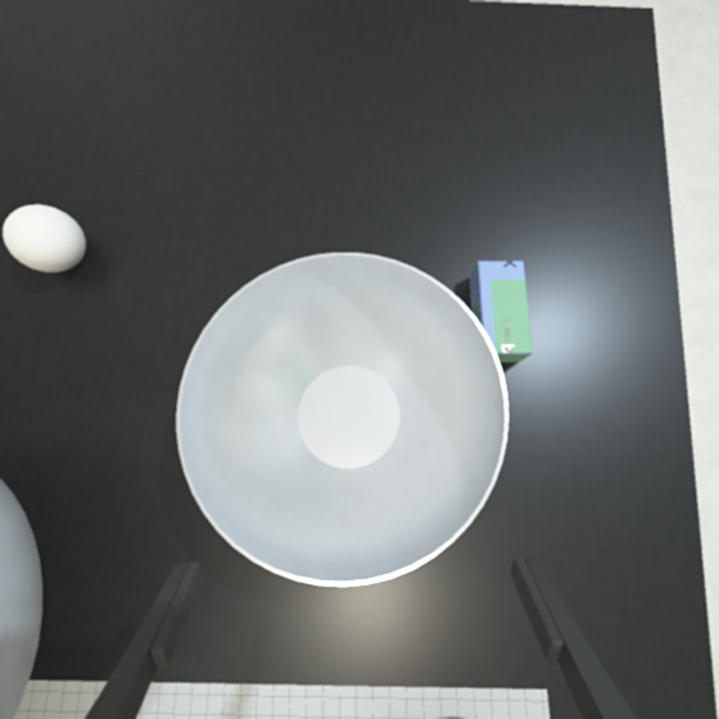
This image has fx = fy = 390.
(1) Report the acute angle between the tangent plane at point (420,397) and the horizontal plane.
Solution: Approx. 42 deg.
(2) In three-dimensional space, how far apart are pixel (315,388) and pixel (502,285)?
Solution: Approx. 13 cm.
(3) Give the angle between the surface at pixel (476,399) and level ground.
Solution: Approx. 62 deg.
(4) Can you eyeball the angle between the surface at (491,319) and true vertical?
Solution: Approx. 90 deg.
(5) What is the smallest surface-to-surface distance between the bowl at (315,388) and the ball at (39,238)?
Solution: Approx. 14 cm.
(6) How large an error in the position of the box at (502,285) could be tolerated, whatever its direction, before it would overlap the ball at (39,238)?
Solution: Approx. 26 cm.
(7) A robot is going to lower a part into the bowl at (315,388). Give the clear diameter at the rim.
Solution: Approx. 15 cm.
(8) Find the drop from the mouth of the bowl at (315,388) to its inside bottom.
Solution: Approx. 6 cm.
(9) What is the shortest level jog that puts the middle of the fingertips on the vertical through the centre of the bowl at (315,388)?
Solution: Approx. 5 cm.
